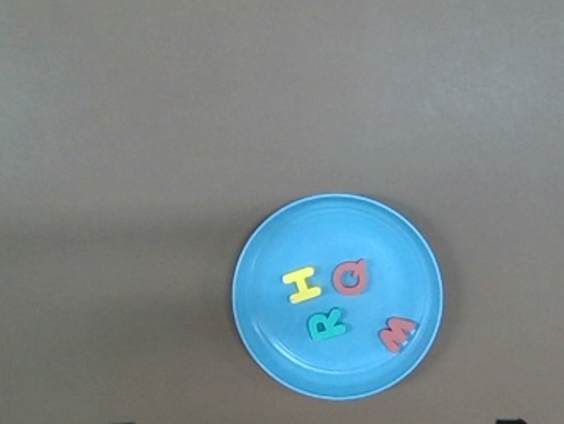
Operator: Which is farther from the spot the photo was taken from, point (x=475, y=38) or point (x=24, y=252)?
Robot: point (x=24, y=252)
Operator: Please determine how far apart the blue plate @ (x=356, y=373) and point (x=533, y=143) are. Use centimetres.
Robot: 28
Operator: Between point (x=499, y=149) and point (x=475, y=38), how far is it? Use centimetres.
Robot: 11
